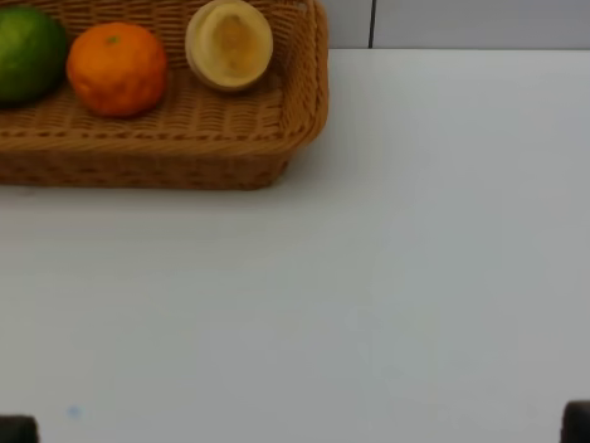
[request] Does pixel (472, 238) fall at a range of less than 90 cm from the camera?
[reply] yes
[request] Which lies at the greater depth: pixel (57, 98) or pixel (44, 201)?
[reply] pixel (57, 98)
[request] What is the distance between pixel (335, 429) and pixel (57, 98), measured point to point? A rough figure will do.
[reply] 39 cm
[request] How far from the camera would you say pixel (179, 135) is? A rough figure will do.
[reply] 55 cm
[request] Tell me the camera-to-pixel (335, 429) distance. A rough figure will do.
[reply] 44 cm
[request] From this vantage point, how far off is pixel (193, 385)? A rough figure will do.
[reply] 46 cm
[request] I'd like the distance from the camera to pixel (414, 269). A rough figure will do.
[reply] 54 cm
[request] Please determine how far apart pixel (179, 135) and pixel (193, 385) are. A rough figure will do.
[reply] 18 cm
